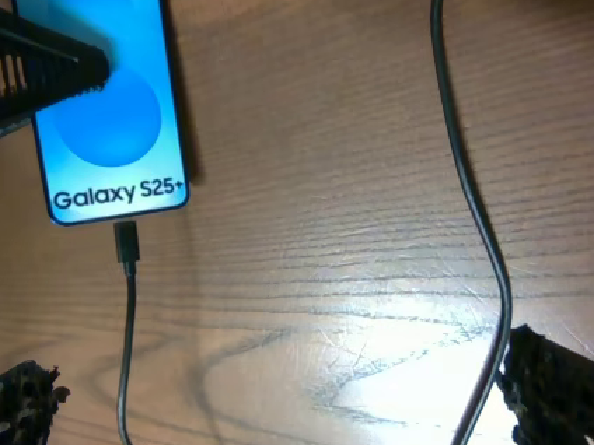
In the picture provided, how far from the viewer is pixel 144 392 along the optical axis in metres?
0.323

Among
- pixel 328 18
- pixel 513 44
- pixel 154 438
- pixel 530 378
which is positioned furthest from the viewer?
pixel 154 438

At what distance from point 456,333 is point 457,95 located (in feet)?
0.385

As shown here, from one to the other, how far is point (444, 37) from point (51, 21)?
7.83 inches

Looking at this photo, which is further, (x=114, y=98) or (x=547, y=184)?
(x=114, y=98)

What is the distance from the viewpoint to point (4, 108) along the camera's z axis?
0.632ft

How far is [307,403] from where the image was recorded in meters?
0.277

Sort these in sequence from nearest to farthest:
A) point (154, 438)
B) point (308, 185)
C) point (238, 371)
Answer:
point (308, 185) → point (238, 371) → point (154, 438)

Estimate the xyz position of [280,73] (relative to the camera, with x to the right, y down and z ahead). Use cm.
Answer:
(-0.9, -7.8, 23.8)

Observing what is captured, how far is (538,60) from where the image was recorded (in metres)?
0.200

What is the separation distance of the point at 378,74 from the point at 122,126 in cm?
13.5

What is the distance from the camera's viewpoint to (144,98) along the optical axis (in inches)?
9.45

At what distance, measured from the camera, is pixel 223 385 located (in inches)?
11.66

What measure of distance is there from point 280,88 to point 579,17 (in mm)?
132

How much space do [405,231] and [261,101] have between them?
0.102 metres

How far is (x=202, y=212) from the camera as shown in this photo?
0.272m

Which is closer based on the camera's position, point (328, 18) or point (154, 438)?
point (328, 18)

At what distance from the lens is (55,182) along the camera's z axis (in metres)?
0.226

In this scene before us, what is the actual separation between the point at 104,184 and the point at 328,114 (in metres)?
0.124

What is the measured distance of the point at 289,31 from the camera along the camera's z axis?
0.760 ft

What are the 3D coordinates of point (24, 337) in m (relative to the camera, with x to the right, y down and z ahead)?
(-0.226, 0.096, 0.357)

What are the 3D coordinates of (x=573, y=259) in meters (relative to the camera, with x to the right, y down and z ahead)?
(0.123, 0.017, 0.213)

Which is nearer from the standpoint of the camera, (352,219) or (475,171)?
(475,171)
